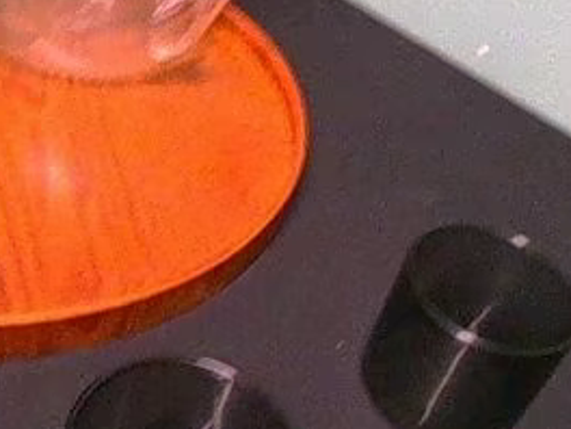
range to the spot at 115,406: 255 millimeters
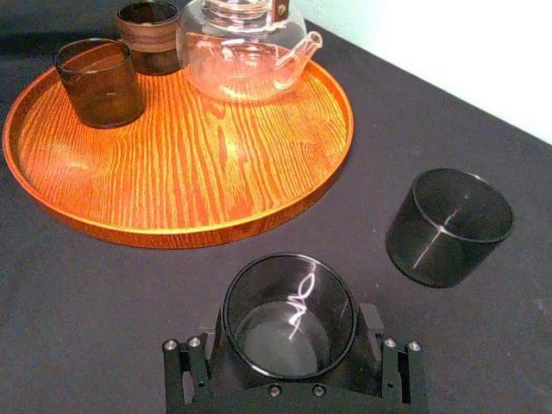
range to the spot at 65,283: 226 millimeters
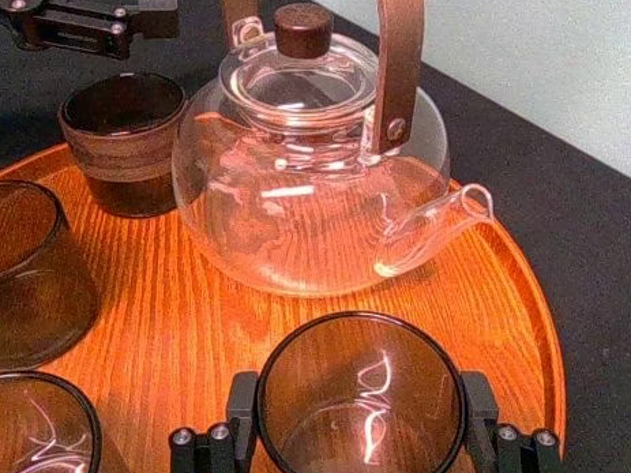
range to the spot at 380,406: 203 millimeters
